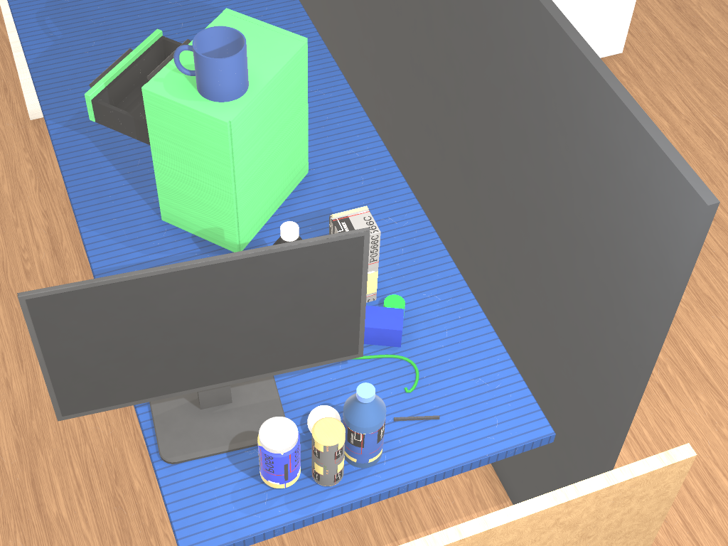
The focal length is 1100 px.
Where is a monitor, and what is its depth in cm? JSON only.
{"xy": [202, 338], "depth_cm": 173.0}
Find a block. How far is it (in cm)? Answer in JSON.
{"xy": [383, 326], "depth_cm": 197.3}
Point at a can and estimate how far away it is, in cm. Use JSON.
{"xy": [328, 451], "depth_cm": 172.7}
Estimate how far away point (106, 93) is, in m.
2.095
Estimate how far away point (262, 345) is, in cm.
179.0
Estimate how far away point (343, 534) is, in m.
2.534
